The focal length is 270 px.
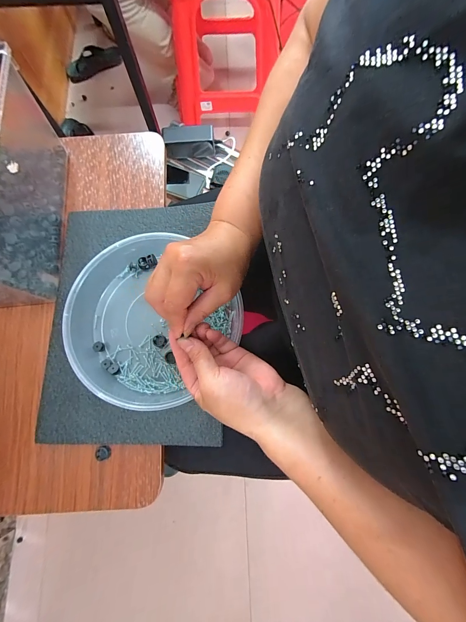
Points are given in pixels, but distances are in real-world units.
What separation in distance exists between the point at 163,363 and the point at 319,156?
0.31 metres

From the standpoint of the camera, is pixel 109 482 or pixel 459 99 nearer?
pixel 459 99

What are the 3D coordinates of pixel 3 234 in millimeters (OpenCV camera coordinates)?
(-367, -121, 442)

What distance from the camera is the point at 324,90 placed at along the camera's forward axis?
15.2 cm

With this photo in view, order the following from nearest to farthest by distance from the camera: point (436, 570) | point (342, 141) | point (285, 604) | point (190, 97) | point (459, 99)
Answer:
point (459, 99)
point (342, 141)
point (436, 570)
point (285, 604)
point (190, 97)

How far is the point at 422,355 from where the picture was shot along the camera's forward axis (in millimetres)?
118

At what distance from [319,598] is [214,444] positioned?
81.1 centimetres

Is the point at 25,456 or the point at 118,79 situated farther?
the point at 118,79

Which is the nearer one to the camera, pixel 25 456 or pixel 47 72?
pixel 25 456

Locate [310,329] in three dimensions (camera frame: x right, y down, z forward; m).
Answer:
(0.051, 0.012, 0.177)

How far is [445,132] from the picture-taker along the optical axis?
0.12 meters

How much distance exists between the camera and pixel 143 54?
0.94 meters

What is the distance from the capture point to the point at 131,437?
1.179 feet

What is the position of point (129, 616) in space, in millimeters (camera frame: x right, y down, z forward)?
(-286, 851, 745)

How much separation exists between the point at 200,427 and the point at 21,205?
0.45 m

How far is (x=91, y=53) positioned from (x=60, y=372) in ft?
5.42

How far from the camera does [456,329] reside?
11.5 cm

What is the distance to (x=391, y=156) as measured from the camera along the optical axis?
0.430 feet

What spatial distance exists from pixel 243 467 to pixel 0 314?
1.434ft

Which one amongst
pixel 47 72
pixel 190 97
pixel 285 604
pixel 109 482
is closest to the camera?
pixel 109 482

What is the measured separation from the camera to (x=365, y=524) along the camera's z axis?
0.20 metres

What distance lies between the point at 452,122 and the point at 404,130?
1.8 cm

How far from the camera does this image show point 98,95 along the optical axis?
1.27m
